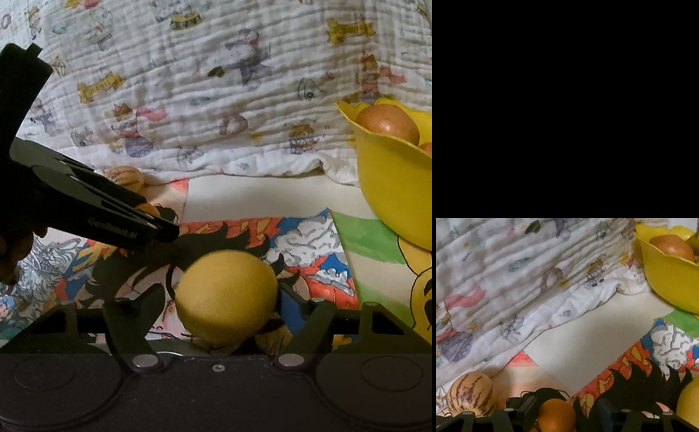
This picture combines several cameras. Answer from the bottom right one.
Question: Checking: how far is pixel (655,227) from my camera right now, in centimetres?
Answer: around 30.3cm

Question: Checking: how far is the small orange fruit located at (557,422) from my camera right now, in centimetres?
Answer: around 13.7cm

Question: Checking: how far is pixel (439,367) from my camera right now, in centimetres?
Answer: around 16.3cm

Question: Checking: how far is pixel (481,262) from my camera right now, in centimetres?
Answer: around 15.5cm

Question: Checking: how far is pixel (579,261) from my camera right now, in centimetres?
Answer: around 23.7cm

